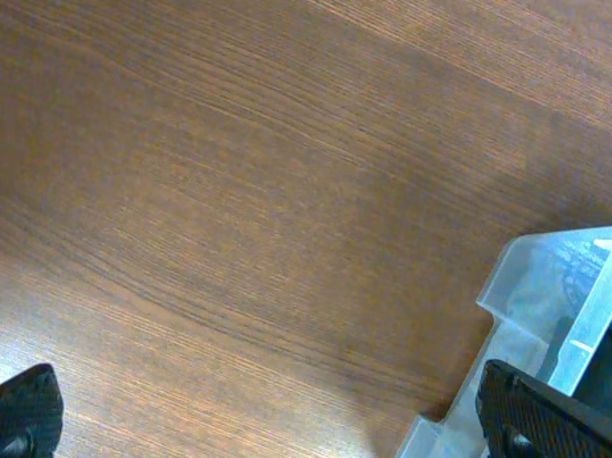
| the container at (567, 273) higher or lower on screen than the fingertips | higher |
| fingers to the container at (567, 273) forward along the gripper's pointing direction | 6in |
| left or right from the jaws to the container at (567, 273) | right |
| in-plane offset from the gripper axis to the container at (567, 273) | right by 7in and down by 3in |
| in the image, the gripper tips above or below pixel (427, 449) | above |
